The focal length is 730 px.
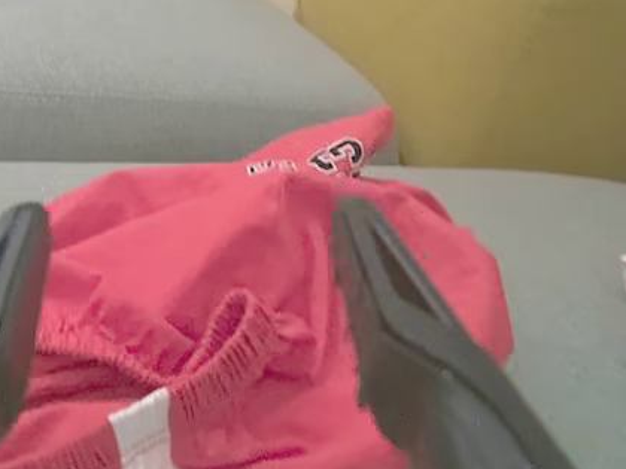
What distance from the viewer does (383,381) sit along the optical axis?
8.6cm

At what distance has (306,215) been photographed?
31.2 centimetres

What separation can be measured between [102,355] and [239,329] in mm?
48

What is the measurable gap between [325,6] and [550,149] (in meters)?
0.353

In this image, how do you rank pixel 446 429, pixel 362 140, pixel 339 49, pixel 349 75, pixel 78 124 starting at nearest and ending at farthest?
1. pixel 446 429
2. pixel 362 140
3. pixel 78 124
4. pixel 349 75
5. pixel 339 49

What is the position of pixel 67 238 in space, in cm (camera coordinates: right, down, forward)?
(-10.3, 0.3, 29.9)

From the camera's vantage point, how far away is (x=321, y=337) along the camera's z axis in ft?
0.968

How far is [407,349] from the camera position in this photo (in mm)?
82

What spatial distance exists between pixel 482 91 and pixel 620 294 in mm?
382

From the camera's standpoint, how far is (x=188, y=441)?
231mm

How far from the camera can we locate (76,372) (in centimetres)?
24.6

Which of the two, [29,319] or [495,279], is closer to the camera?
[29,319]

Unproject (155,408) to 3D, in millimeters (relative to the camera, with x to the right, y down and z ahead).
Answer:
(-48, 53, 222)

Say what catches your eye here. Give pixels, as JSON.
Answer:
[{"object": "gathered elastic band", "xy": [216, 368]}]

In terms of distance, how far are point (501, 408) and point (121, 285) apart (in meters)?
0.222

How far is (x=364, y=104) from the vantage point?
0.794 metres

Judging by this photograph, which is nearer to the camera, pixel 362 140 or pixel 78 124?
pixel 362 140

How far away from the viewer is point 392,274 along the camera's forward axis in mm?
93
